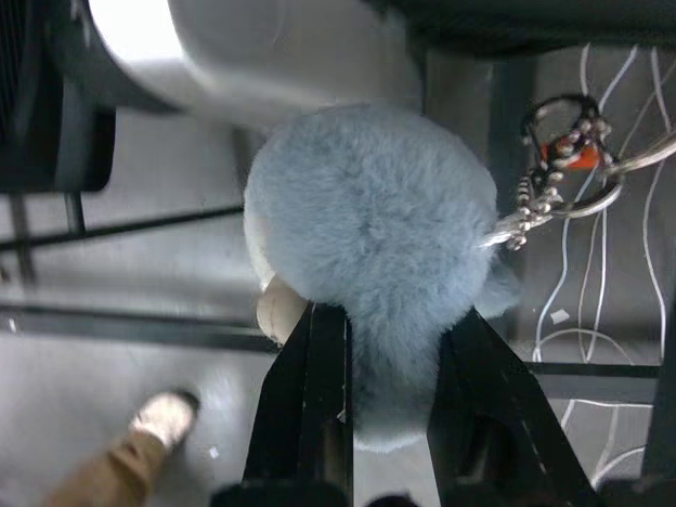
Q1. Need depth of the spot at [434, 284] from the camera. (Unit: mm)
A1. ~74 mm.

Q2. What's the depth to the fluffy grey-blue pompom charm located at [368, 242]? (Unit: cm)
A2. ~7.4 cm.

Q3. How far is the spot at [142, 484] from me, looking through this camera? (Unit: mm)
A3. ~780 mm.

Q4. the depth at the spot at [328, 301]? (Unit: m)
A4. ~0.079 m.

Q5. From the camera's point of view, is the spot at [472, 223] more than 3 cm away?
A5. Yes.

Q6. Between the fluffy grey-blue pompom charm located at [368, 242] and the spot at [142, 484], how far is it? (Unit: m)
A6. ~0.907 m.

